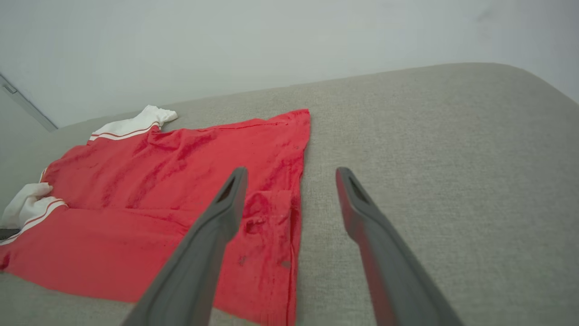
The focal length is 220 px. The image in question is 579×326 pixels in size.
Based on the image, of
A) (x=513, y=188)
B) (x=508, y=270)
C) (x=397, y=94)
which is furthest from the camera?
(x=397, y=94)

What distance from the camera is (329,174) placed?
0.224 metres

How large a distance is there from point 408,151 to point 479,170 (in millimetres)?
63

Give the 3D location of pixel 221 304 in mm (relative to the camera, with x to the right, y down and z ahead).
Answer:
(-49, 108, 159)

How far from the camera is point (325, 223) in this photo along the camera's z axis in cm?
18.7

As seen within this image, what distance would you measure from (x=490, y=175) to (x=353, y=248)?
5.68 inches

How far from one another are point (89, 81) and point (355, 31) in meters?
0.803

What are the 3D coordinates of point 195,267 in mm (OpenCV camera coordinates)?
(-26, 31, 61)

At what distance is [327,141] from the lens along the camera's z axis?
0.855 ft

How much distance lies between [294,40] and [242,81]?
18.0 centimetres

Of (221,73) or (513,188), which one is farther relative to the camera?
(221,73)

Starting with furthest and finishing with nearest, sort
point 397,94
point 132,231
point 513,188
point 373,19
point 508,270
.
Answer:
point 373,19, point 397,94, point 132,231, point 513,188, point 508,270

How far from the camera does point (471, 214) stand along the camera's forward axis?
17.1 centimetres

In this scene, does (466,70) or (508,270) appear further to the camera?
(466,70)

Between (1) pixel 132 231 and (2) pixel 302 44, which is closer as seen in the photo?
(1) pixel 132 231

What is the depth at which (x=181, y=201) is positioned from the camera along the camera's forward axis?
233 mm

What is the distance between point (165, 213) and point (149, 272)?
5.6 cm

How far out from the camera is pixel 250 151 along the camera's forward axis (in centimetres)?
27.1

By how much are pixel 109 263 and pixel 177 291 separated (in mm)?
208

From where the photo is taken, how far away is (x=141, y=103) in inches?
27.66

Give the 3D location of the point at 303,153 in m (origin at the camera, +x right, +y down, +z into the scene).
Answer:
(0.017, -0.005, 0.242)

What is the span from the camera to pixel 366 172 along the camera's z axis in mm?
217

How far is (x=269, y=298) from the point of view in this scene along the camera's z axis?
15.4 centimetres
